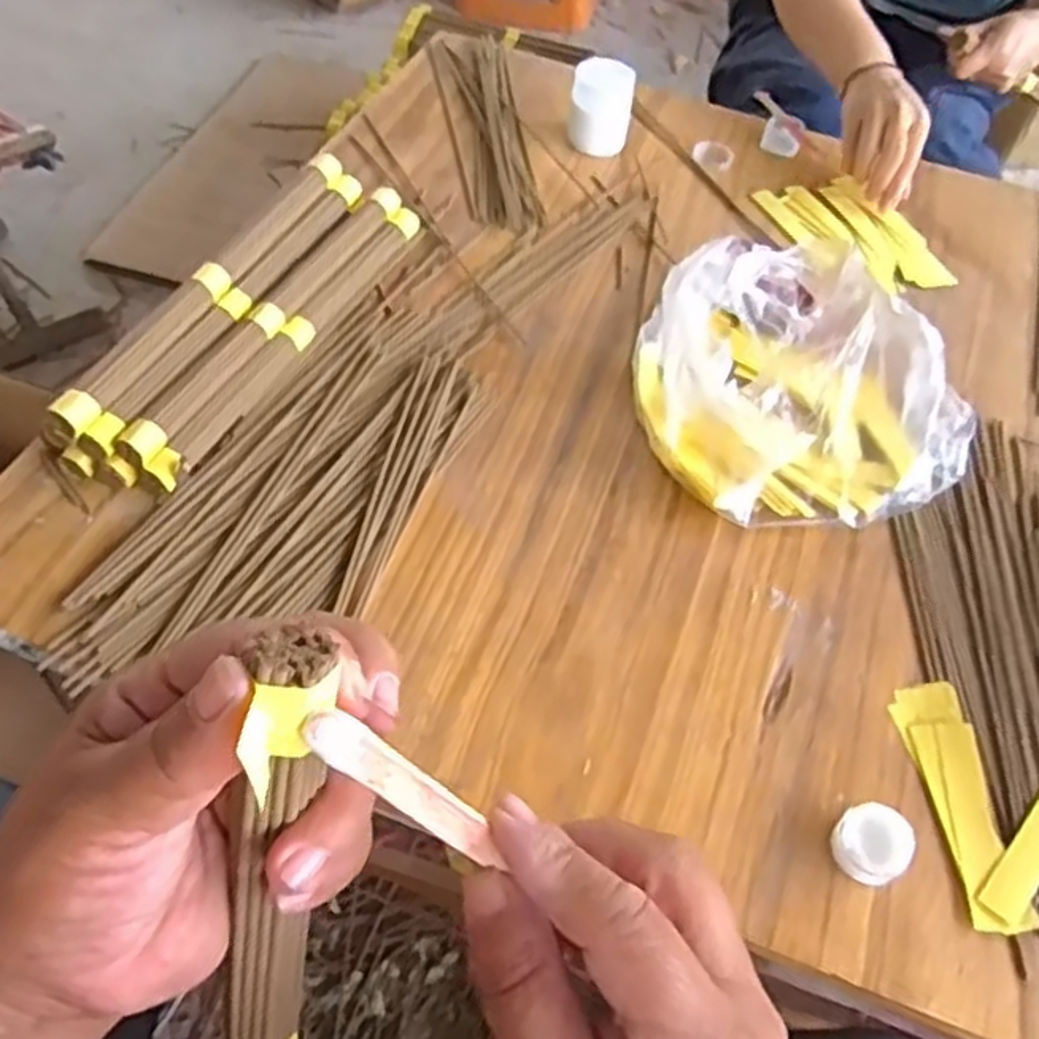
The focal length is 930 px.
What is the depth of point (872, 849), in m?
0.475
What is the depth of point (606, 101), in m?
0.835
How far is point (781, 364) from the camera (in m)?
0.603
